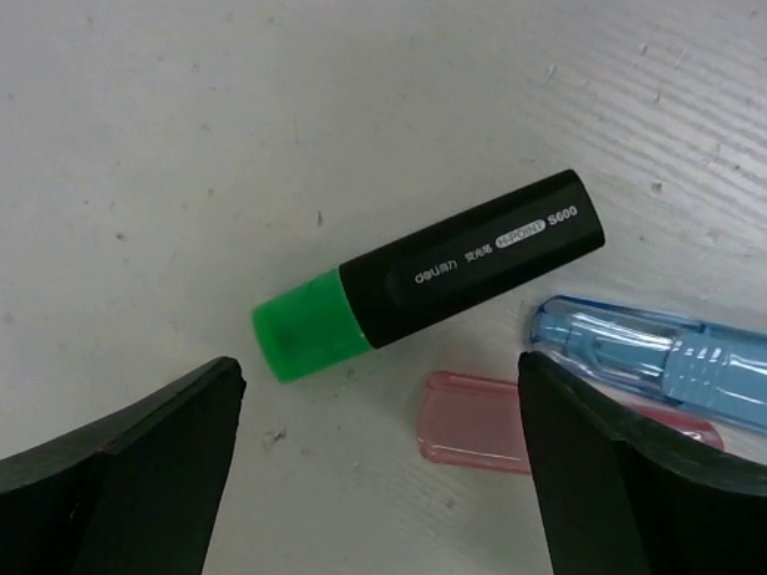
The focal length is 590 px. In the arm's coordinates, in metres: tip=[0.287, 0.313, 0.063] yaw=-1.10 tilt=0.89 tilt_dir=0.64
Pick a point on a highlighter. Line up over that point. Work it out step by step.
Highlighter: pixel (466, 258)
Where the gripper would land: (405, 353)
Error right in the picture ≈ 0.020 m
Error up in the picture ≈ 0.028 m
Picture right, in the arm's axes = (cos(yaw), sin(yaw)) = (cos(-1.10), sin(-1.10)) = (0.454, -0.891)
Picture up, in the arm's axes = (-sin(yaw), cos(yaw)) = (0.891, 0.454)
Move = error right * picture right + error up * picture up = 0.020 * (0.454, -0.891) + 0.028 * (0.891, 0.454) = (0.034, -0.005) m
Goal = tip + move = (0.287, 0.313) + (0.034, -0.005) = (0.321, 0.308) m
Distance to move = sqrt(0.034^2 + (-0.005)^2) = 0.034 m
Already lined up (within 0.02 m)? 0.034 >= 0.02, so no
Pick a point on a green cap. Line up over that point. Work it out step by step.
Green cap: pixel (306, 328)
Where the gripper would land: (405, 353)
Error right in the picture ≈ -0.026 m
Error up in the picture ≈ 0.009 m
Picture right, in the arm's axes = (cos(yaw), sin(yaw)) = (cos(-1.10), sin(-1.10)) = (0.454, -0.891)
Picture up, in the arm's axes = (-sin(yaw), cos(yaw)) = (0.891, 0.454)
Move = error right * picture right + error up * picture up = -0.026 * (0.454, -0.891) + 0.009 * (0.891, 0.454) = (-0.004, 0.027) m
Goal = tip + move = (0.287, 0.313) + (-0.004, 0.027) = (0.283, 0.340) m
Distance to move = sqrt((-0.004)^2 + 0.027^2) = 0.027 m
Already lined up (within 0.02 m)? 0.027 >= 0.02, so no
